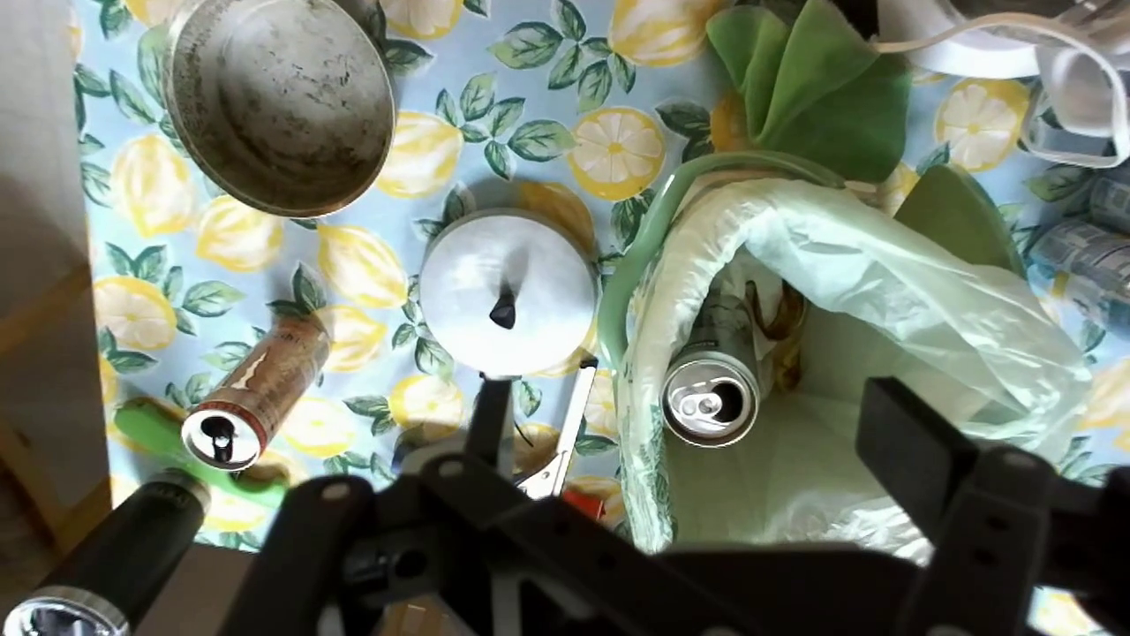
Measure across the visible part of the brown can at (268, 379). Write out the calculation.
Physical span ≈ 17.1 cm
Edges: (203, 462), (326, 308)
Apparent span = √((326 - 203)² + (462 - 308)²) = 197 px
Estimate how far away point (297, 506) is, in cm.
10.3
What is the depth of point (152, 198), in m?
0.549
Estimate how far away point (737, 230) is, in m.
0.338
